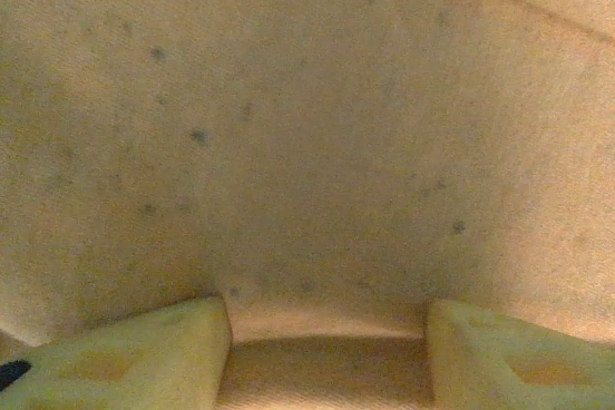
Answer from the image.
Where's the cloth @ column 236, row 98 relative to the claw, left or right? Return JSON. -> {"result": "left"}
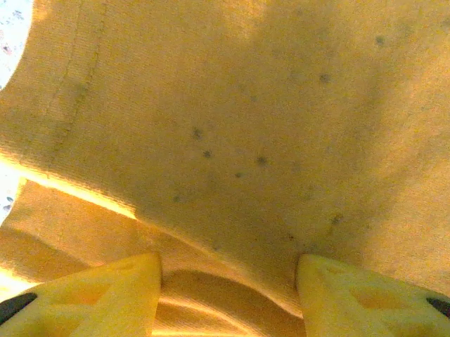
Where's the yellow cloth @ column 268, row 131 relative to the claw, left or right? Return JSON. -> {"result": "right"}
